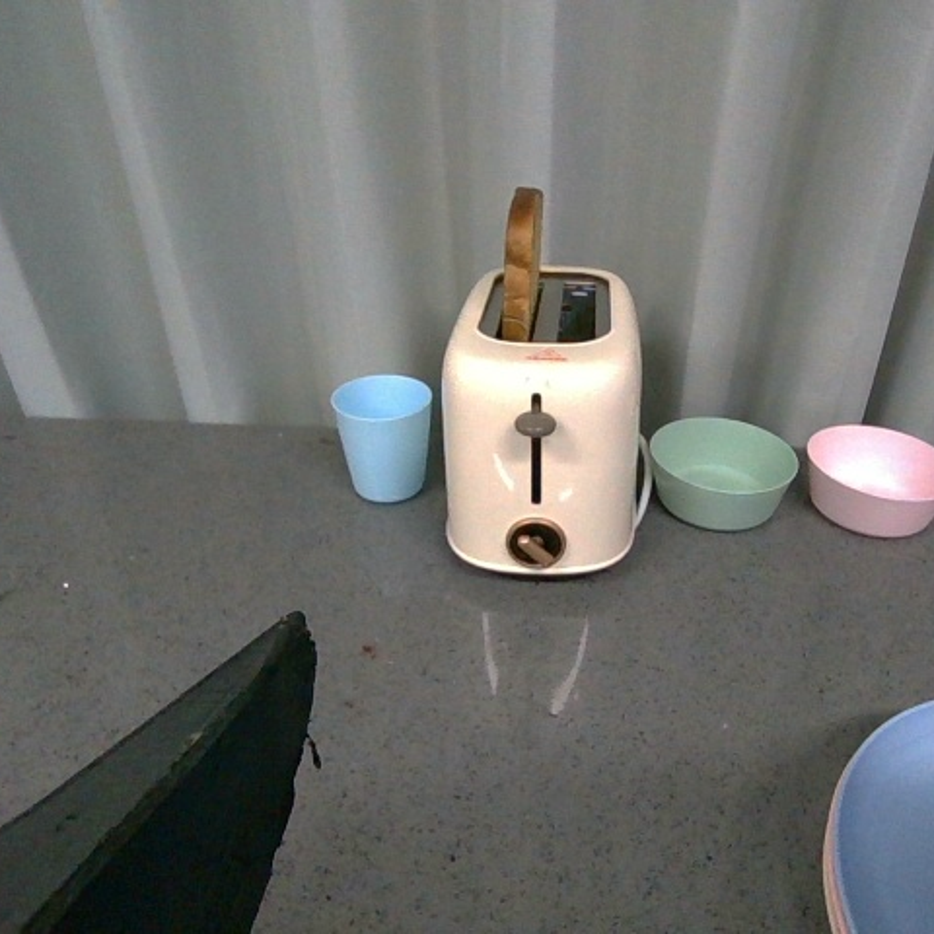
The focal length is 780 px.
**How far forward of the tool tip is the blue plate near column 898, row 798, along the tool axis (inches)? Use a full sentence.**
To be level with the blue plate near column 898, row 798, the gripper must still advance 6.9 inches.

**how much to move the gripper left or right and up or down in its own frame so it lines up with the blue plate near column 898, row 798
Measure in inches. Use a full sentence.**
It's 6.2 inches right and 10.2 inches down in the gripper's frame.

